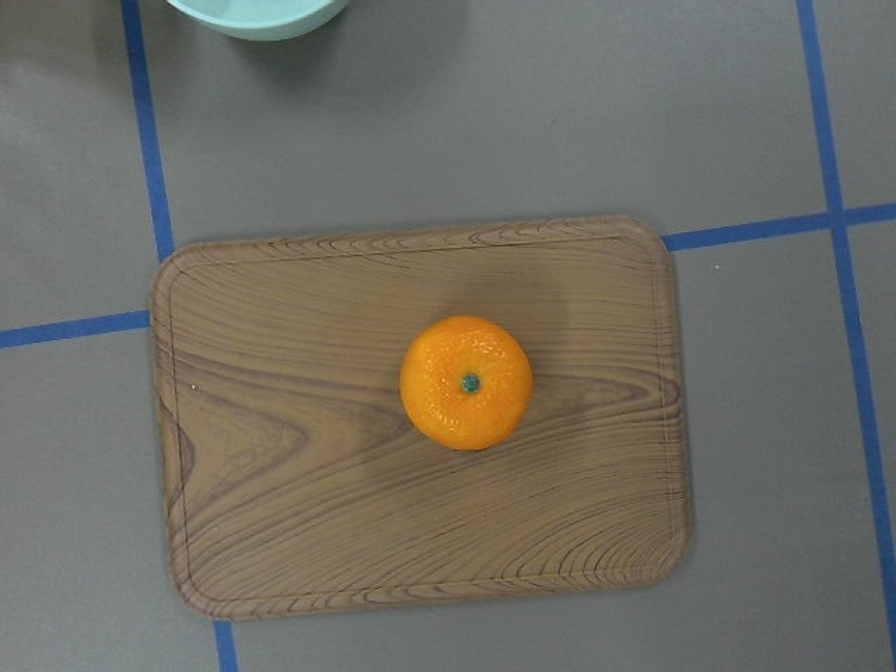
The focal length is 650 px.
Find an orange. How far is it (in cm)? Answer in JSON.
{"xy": [465, 385], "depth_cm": 32.2}
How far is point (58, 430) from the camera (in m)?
0.378
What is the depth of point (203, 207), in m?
0.384
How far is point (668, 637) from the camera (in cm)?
38.7
